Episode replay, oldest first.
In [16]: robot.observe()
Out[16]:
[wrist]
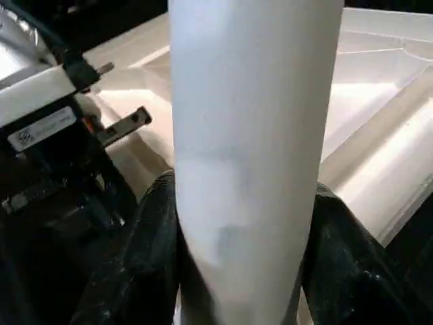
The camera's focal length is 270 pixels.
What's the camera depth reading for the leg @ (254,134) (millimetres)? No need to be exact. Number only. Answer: 61
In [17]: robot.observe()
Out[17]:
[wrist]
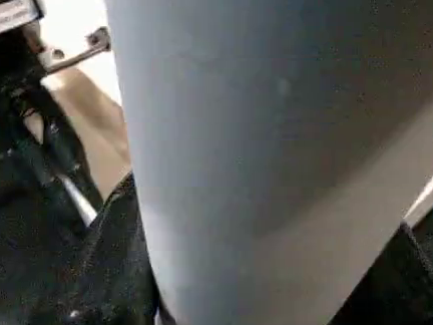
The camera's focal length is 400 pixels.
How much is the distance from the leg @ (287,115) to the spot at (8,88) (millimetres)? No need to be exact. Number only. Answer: 201
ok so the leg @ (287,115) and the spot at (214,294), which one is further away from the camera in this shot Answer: spot at (214,294)
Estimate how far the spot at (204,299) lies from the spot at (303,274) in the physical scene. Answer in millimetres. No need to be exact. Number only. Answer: 19
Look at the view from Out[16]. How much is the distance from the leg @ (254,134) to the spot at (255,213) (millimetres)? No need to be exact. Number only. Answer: 20
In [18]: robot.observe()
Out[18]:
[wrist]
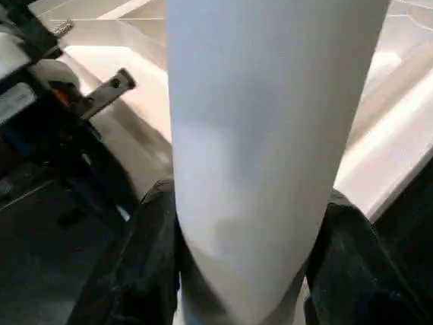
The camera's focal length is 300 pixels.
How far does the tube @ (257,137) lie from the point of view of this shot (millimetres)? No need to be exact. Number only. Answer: 52
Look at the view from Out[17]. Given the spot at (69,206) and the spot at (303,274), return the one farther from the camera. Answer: spot at (69,206)
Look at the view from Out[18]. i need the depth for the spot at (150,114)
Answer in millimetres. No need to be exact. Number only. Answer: 294
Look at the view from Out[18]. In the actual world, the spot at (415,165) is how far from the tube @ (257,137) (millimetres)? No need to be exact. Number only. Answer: 208
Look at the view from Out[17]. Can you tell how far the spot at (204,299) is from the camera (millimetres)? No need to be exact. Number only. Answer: 71
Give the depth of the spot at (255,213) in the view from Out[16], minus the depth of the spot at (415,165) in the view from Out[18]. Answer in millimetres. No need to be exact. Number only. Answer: -144
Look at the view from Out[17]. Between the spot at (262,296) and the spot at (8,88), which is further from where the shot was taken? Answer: spot at (8,88)
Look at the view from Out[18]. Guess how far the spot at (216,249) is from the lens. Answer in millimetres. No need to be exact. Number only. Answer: 67
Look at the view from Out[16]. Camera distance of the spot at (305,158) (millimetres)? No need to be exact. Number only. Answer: 66
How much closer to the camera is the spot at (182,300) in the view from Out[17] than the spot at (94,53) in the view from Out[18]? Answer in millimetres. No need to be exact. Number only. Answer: 315
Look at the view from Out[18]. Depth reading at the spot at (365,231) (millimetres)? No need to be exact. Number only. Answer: 66
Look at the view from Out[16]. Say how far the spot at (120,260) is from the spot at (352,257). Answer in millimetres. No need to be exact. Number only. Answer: 56
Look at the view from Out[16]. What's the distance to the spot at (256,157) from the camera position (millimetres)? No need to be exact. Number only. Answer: 63
